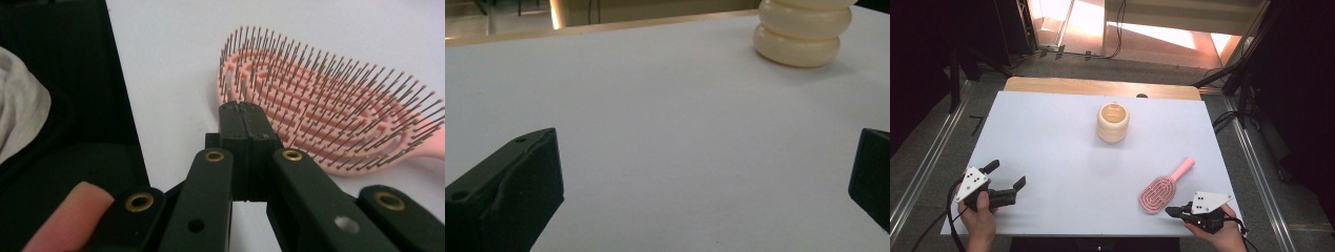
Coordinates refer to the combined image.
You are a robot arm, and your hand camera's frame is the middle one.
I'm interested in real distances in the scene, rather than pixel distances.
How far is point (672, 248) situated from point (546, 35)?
1.291 feet

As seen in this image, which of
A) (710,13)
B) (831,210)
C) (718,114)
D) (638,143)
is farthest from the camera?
(710,13)

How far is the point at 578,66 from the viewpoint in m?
0.33

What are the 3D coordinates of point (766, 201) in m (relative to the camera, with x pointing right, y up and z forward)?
(0.061, -0.047, 0.178)

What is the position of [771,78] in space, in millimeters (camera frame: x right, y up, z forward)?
(115, 52, 320)

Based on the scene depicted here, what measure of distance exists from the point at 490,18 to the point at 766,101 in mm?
3136

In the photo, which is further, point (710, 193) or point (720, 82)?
point (720, 82)

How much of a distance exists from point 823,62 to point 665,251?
0.30 meters

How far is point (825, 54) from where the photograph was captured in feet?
1.09

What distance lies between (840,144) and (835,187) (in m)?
0.05

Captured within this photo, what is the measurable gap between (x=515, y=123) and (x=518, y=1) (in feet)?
11.64

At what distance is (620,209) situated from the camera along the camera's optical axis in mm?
169

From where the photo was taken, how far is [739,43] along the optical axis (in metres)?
0.40

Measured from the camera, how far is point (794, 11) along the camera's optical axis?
0.31 m

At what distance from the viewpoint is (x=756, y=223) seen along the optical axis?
164mm

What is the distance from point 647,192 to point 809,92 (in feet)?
0.69

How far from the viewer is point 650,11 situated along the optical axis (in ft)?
5.38

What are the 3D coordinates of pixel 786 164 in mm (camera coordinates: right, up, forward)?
(85, -28, 206)

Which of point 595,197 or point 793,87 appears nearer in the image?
point 595,197

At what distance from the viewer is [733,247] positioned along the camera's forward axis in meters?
0.15

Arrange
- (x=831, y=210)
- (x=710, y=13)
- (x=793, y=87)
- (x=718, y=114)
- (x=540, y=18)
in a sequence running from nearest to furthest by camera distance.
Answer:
(x=831, y=210) < (x=718, y=114) < (x=793, y=87) < (x=710, y=13) < (x=540, y=18)

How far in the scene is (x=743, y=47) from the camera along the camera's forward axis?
1.285 feet
